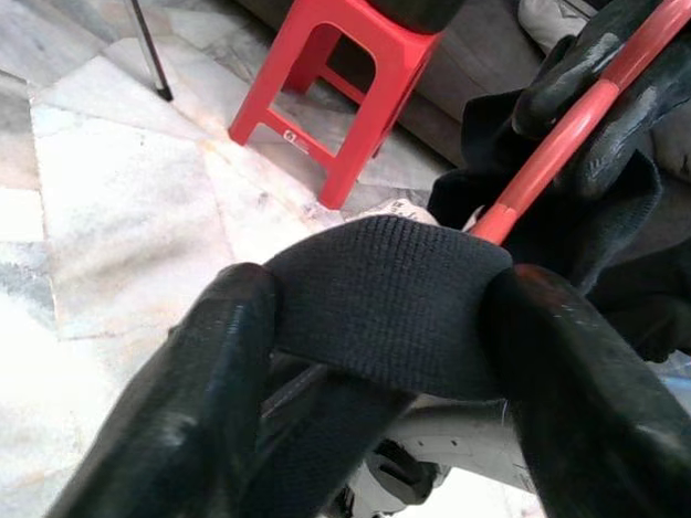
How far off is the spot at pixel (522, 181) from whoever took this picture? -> That's 0.137 metres.
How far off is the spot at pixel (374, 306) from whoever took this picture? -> That's 0.085 metres.
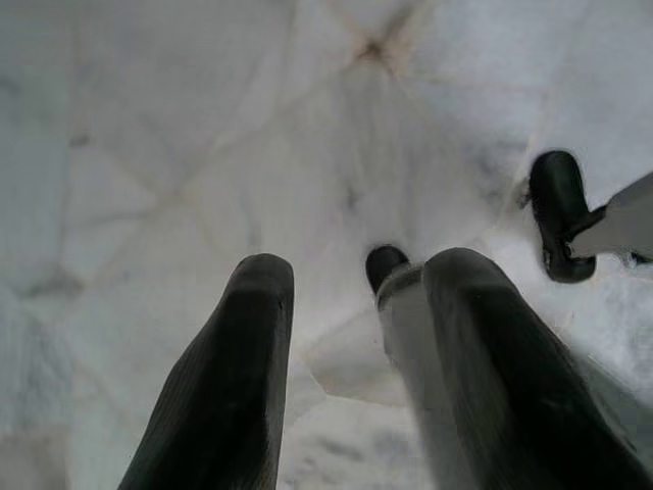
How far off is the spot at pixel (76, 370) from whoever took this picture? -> That's 0.665 metres.
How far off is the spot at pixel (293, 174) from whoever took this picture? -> That's 0.614 metres.
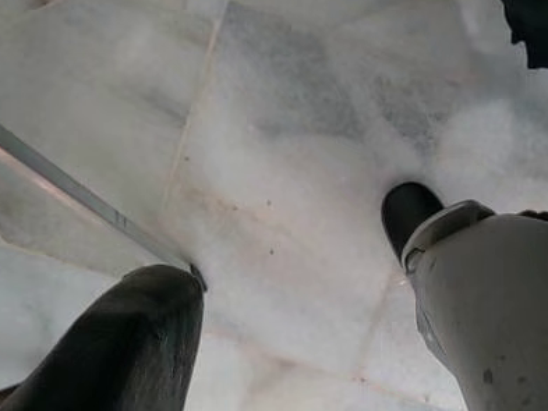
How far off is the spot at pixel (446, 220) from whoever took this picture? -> That's 0.391 metres.
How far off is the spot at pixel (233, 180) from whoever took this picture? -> That's 0.642 metres.
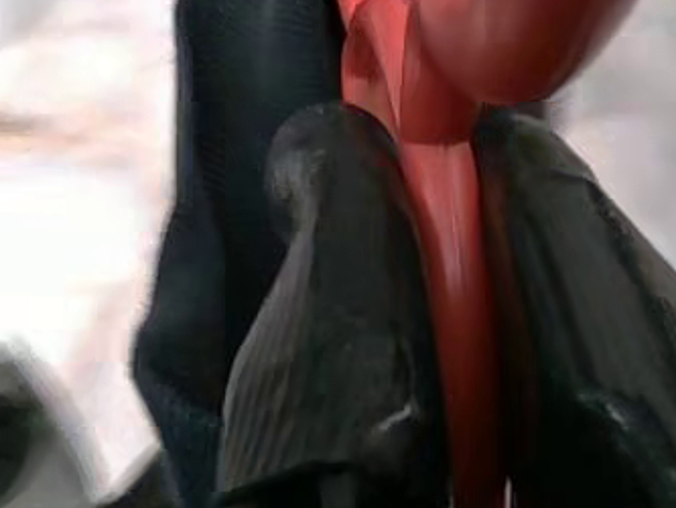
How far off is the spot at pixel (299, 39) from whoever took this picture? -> That's 0.110 metres.
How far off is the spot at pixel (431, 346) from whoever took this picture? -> That's 0.065 metres.
